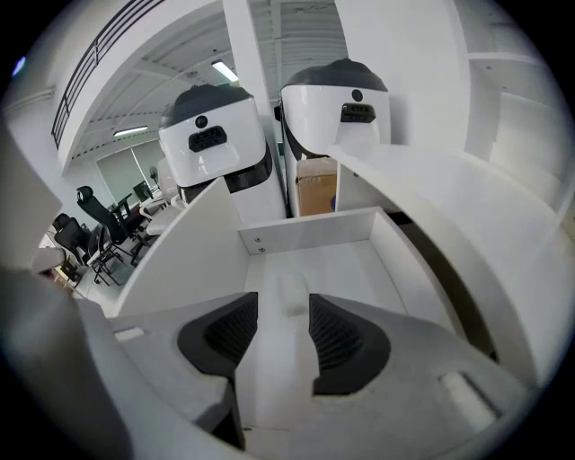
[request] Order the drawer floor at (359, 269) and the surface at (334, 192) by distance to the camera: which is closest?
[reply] The drawer floor at (359, 269).
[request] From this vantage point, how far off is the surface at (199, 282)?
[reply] 5.5 inches.
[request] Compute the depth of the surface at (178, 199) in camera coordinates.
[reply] 31.8 inches.
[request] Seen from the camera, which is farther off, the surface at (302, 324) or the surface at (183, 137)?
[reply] The surface at (183, 137).
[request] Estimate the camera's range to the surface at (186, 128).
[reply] 16.2 inches.
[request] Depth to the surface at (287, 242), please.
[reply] 11.4 inches.
